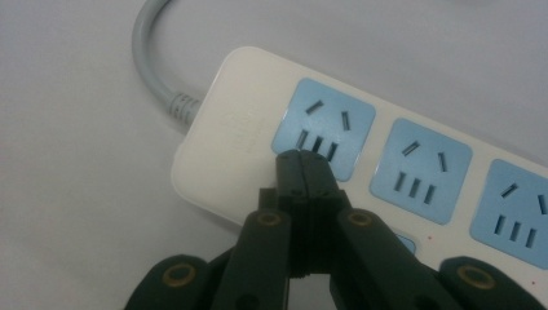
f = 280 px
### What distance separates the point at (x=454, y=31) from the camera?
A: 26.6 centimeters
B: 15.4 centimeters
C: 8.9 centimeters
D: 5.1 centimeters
B

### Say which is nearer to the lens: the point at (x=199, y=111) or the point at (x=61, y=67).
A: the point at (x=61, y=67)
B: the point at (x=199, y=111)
B

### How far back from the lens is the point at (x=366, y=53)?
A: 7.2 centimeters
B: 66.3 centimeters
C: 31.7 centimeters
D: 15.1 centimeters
D

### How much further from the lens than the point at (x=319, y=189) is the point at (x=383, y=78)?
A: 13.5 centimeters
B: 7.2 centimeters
B

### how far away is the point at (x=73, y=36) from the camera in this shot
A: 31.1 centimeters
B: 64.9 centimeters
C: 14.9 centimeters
C

